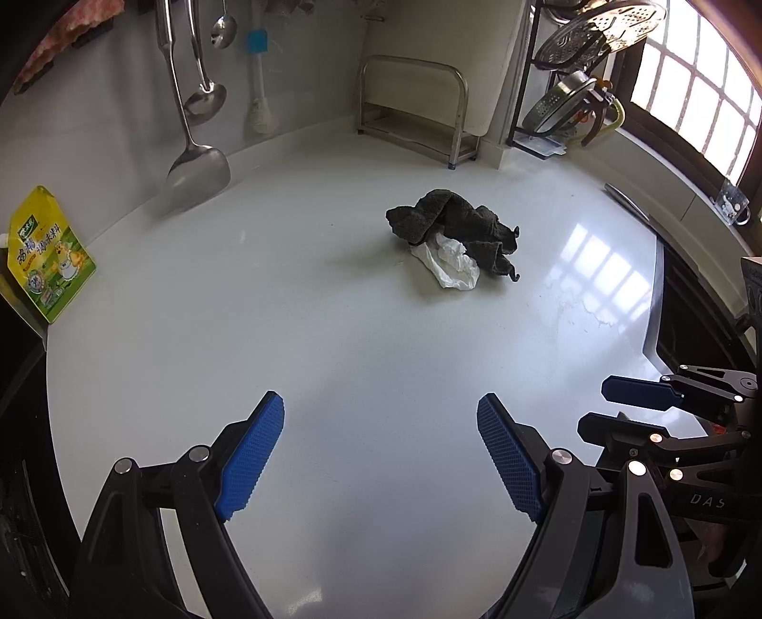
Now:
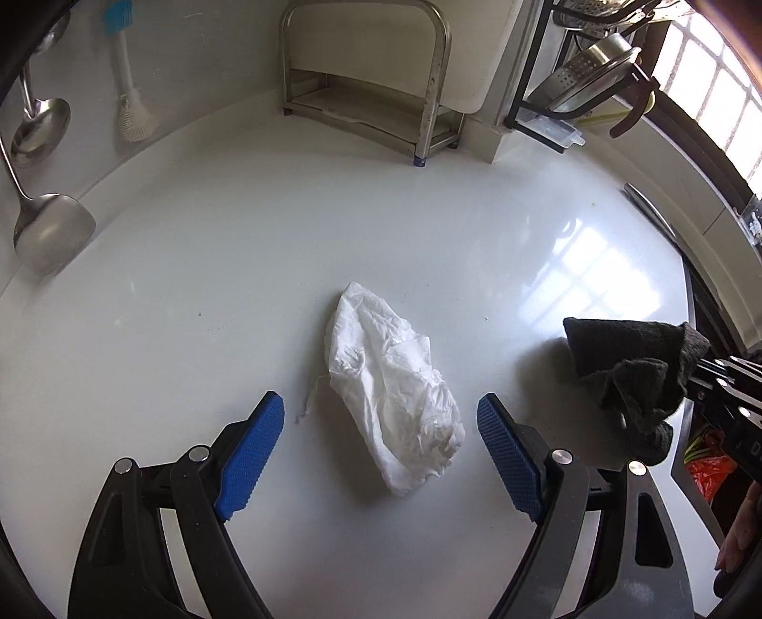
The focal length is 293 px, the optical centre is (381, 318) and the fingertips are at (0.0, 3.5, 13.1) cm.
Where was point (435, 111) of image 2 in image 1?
[460, 135]
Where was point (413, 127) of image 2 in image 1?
[446, 145]
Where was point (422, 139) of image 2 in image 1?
[453, 152]
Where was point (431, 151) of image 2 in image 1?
[459, 160]
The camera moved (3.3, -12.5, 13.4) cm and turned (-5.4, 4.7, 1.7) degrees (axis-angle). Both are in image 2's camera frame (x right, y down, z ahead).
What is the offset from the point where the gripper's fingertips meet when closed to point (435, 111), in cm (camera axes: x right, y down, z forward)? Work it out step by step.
In image 1: (460, 135)
Lens distortion: too large to triangulate
Depth ≈ 20.3 cm
Right of the camera ≈ 4.7 cm
Down from the camera ≈ -17.9 cm
Offset = (right, down, depth) - fingertips = (4.7, -17.9, 20.3) - (0.0, 3.5, 13.1) = (4.7, -21.4, 7.2) cm
Is that point where the fingertips would close? no
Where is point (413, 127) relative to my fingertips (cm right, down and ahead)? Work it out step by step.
In image 1: (446, 145)
Lens distortion: too large to triangulate
Depth ≈ 25.3 cm
Right of the camera ≈ 3.3 cm
Down from the camera ≈ -19.7 cm
Offset = (right, down, depth) - fingertips = (3.3, -19.7, 25.3) - (0.0, 3.5, 13.1) = (3.3, -23.2, 12.2) cm
Is that point where the fingertips would close? no
